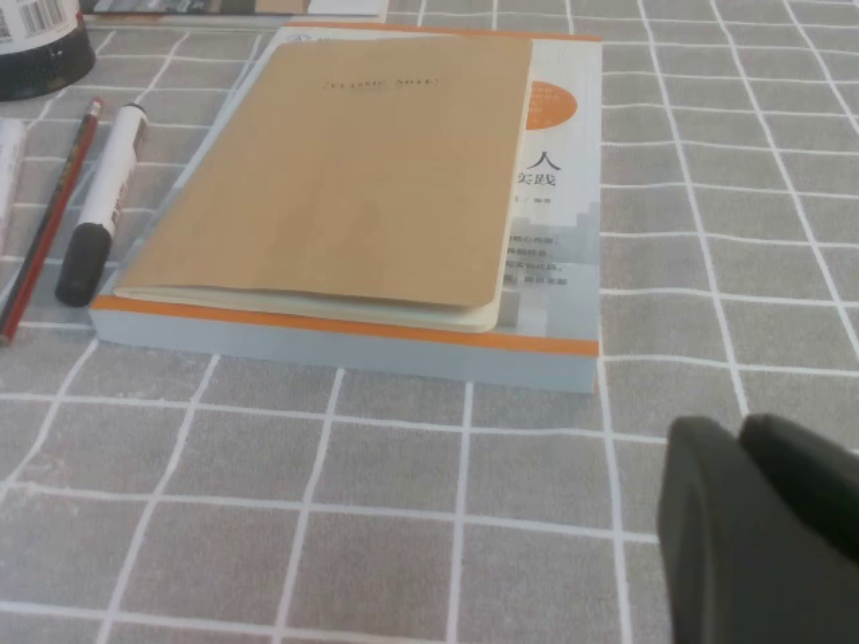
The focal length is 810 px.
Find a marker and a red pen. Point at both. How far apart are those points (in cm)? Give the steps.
Marker: pixel (87, 251), depth ≈ 33.2 cm
Red pen: pixel (24, 282), depth ≈ 32.9 cm
Offset in the image plane ≈ 2.7 cm
Depth offset = 33.2 − 32.9 = 0.3 cm
Straight-line distance = √(offset in the image plane² + depth offset²) = √(2.7² + 0.3²) = 2.7 cm
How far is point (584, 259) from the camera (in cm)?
31.6
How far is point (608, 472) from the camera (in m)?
0.263
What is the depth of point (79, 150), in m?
0.404
